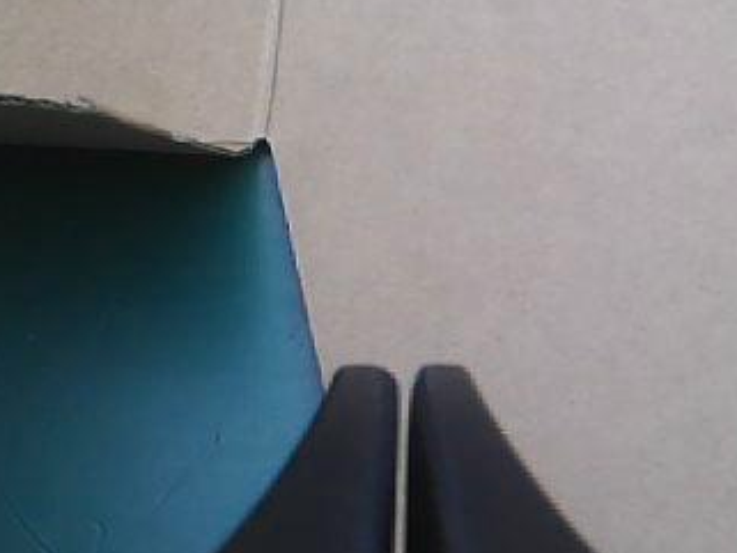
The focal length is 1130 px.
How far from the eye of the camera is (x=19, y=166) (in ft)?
0.783

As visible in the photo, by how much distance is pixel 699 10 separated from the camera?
24.6 centimetres

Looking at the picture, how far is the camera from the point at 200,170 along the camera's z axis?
23.8 centimetres

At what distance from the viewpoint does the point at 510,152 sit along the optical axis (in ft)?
0.780

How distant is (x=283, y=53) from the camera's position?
246 millimetres

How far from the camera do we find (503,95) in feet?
0.792

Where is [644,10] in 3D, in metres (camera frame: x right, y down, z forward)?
(0.061, -0.059, 0.247)

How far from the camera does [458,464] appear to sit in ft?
0.320

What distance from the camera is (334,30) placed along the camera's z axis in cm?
24.6

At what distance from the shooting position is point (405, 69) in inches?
9.58

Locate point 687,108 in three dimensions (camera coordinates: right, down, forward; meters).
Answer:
(0.068, -0.036, 0.240)

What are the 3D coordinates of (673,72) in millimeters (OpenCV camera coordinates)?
(66, -44, 242)
